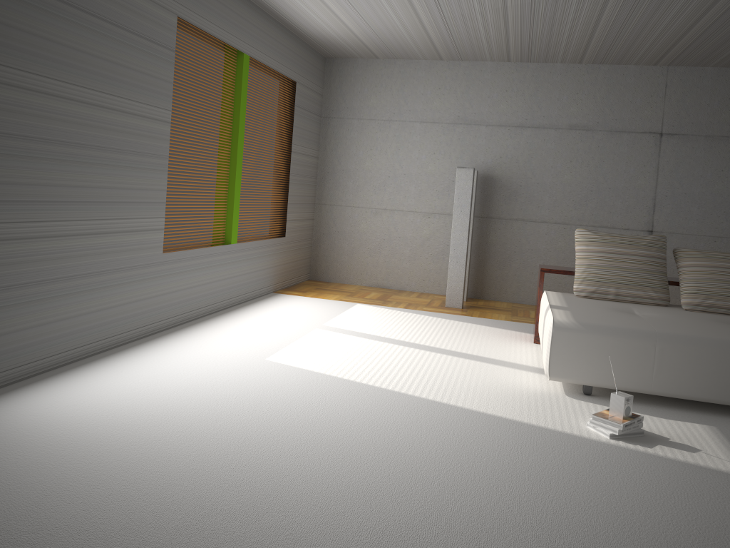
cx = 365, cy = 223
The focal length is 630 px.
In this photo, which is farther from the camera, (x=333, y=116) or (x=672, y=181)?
(x=333, y=116)

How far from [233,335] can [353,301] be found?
234 cm

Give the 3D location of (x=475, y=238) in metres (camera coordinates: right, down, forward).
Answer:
(1.48, 0.20, 8.42)

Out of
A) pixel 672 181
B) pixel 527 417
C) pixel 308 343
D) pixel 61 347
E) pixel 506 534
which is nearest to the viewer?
pixel 506 534

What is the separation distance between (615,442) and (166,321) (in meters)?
3.60

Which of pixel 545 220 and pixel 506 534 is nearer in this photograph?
pixel 506 534

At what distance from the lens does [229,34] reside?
5992mm

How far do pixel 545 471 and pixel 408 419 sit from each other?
0.85 metres

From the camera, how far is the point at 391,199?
28.5ft

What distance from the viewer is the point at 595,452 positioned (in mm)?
3379

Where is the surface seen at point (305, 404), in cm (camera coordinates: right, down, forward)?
(-36, 108, 377)

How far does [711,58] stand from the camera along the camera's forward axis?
23.9ft

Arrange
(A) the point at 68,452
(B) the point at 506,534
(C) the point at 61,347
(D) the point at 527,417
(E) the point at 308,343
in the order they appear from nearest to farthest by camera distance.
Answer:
1. (B) the point at 506,534
2. (A) the point at 68,452
3. (D) the point at 527,417
4. (C) the point at 61,347
5. (E) the point at 308,343

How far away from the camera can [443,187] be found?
850 cm

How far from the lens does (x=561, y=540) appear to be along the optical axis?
8.04 ft

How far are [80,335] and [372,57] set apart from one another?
565 centimetres

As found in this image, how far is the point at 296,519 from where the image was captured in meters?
2.46

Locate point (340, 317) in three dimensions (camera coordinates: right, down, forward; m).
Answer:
(-0.25, 0.96, 6.48)

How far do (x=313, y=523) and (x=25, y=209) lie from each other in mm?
2531

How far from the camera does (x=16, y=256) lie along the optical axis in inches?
145

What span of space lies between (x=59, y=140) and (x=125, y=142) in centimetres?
68

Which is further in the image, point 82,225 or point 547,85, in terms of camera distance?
point 547,85

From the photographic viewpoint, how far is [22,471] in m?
2.67
